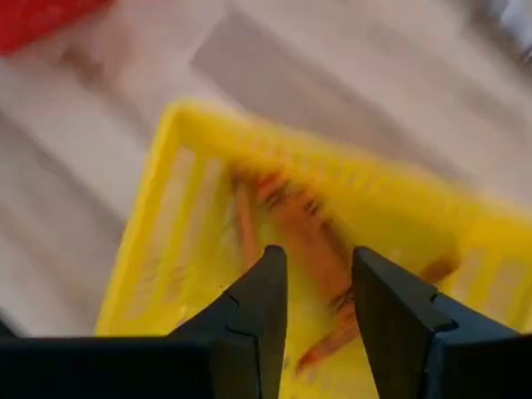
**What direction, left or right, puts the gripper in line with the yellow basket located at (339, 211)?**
right

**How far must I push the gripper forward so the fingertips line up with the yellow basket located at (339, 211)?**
7.6 cm

